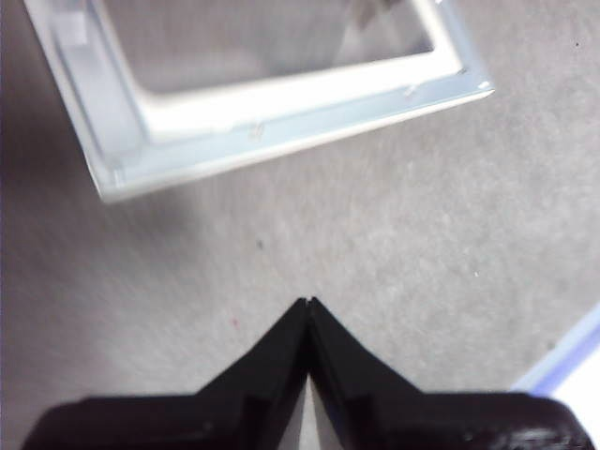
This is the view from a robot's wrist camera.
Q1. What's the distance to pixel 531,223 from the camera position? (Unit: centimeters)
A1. 38.6 centimeters

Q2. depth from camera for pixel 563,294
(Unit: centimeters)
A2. 38.7 centimeters

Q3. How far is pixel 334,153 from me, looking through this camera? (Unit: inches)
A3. 11.9 inches

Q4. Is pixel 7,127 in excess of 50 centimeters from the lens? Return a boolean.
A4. false

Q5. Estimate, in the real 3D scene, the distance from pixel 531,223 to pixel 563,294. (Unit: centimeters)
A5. 7.1 centimeters

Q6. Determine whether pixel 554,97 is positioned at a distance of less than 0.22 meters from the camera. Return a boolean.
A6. false

